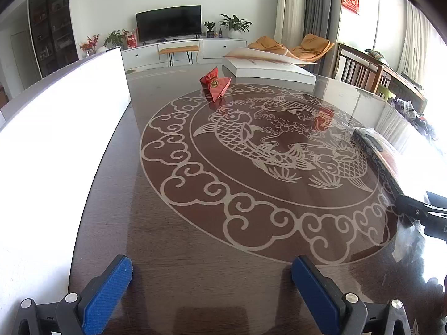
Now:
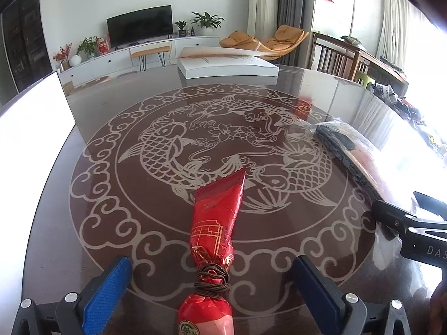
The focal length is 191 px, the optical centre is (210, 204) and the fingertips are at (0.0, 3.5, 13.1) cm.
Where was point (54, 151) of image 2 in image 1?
[114, 120]
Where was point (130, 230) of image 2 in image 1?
[219, 190]
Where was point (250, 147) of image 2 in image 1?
[307, 139]
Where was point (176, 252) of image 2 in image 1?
[264, 211]
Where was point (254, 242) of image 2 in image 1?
[322, 208]
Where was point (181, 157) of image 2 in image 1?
[254, 139]
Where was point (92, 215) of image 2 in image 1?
[174, 176]
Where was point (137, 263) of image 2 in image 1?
[230, 218]
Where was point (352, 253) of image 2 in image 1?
[386, 228]
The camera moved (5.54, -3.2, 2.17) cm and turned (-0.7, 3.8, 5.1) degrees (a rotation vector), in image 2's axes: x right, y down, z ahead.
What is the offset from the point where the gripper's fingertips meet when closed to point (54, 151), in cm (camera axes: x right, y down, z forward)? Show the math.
Match in image 1: (114, 120)
Lens distortion: too large to triangulate
Estimated depth ≈ 18.2 cm
Right of the camera ≈ -20.6 cm
Down from the camera ≈ -6.9 cm
From the fingertips = (right, down, depth) − fingertips = (-20.6, -6.9, 18.2) − (0.0, 3.5, 13.1) = (-20.6, -10.4, 5.1) cm
Between the fingers? no
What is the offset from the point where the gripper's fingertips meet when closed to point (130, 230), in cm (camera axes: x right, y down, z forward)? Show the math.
Match in image 1: (219, 190)
Lens distortion: too large to triangulate
Estimated depth ≈ 13.1 cm
Right of the camera ≈ -5.9 cm
Down from the camera ≈ 1.9 cm
From the fingertips = (right, down, depth) − fingertips = (-5.9, 1.9, 13.1) − (0.0, 3.5, 13.1) = (-5.9, -1.6, 0.0) cm
Between the fingers? no
